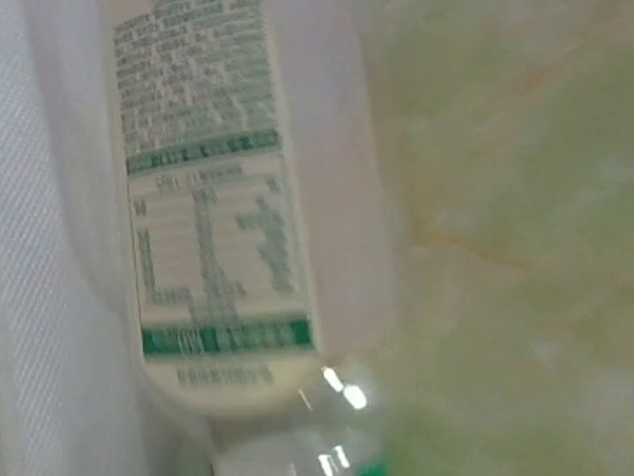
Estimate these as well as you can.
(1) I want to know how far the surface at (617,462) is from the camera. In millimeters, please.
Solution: 166
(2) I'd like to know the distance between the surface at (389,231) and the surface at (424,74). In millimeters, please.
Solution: 44
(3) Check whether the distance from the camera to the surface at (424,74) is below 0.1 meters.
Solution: No
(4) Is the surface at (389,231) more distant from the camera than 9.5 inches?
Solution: No
